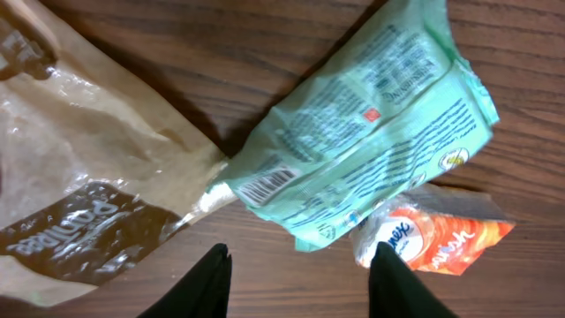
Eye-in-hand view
> Under 3 inches from the camera, the point at (180, 189)? (Y/N)
N
> Judging from the image, how far is the point at (207, 34) from the point at (180, 189)? Answer in inches. Leave out the unit.
3.0
> closer to camera: the point at (461, 186) or the point at (452, 103)?
point at (452, 103)
> How far away does the point at (316, 276) sit from the point where this was shot? Answer in inches. Leave out the unit.
8.3
